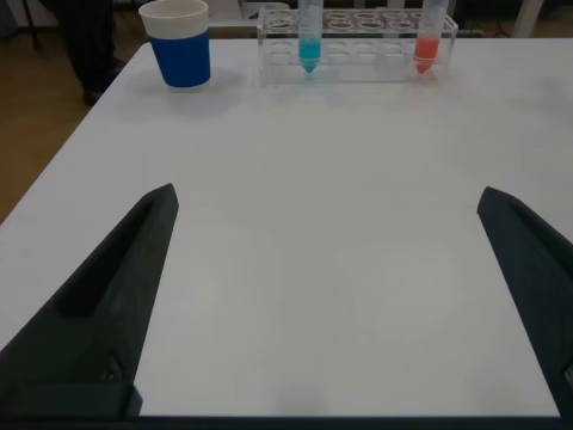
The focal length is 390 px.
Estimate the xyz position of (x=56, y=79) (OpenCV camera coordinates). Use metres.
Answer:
(-1.293, -0.764, 2.194)

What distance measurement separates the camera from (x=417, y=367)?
226 millimetres

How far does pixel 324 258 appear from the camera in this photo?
286 millimetres

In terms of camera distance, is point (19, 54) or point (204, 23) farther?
point (19, 54)

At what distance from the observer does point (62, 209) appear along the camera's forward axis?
332 mm

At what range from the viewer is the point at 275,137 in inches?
15.96

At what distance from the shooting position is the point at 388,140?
0.398m

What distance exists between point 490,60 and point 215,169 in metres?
0.444

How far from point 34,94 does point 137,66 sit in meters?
1.945

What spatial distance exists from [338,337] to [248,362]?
2.24 inches

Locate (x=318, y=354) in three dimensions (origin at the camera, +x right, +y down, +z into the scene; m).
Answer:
(0.019, 0.084, 0.233)

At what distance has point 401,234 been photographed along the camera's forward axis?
30.2 centimetres

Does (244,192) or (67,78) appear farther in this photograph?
(67,78)

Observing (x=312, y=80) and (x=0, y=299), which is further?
(x=312, y=80)

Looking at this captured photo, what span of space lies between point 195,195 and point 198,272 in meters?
0.087

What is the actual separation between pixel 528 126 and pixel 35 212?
0.497 m

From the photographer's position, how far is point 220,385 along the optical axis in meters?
0.222

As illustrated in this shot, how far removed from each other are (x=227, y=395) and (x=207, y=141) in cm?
26.1

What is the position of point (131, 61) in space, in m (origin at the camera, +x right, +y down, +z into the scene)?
(-0.220, -0.218, 0.552)

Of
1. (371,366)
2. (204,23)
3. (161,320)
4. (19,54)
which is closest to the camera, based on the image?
(371,366)

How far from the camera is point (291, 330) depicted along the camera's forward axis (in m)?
0.245

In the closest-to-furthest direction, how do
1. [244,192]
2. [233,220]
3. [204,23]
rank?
1. [233,220]
2. [244,192]
3. [204,23]

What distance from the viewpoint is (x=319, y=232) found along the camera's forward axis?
305 mm
